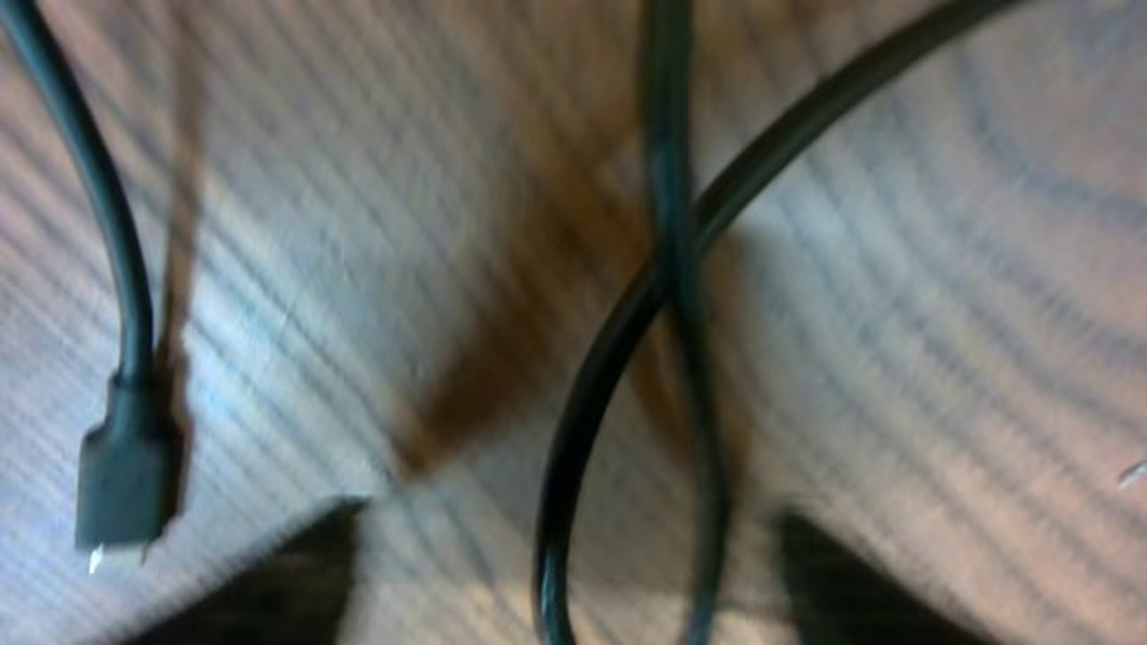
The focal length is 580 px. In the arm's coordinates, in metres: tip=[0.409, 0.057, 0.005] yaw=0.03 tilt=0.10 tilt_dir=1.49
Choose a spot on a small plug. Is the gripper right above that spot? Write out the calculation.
Small plug: pixel (129, 450)
Where the gripper would land: (570, 488)
Gap right in the picture ≈ -0.075 m
Gap up in the picture ≈ 0.010 m
Picture right, in the arm's axes = (cos(yaw), sin(yaw)) = (cos(0.03), sin(0.03)) = (1.000, 0.030)
Picture up, in the arm's axes = (-sin(yaw), cos(yaw)) = (-0.030, 1.000)
Move = gap right * picture right + gap up * picture up = -0.075 * (1.000, 0.030) + 0.010 * (-0.030, 1.000) = (-0.075, 0.008) m
Target = tip + move = (0.409, 0.057) + (-0.075, 0.008) = (0.334, 0.065) m
Distance to move = sqrt((-0.075)^2 + 0.008^2) = 0.075 m
Lined up (within 0.02 m)? 0.075 >= 0.02, so no
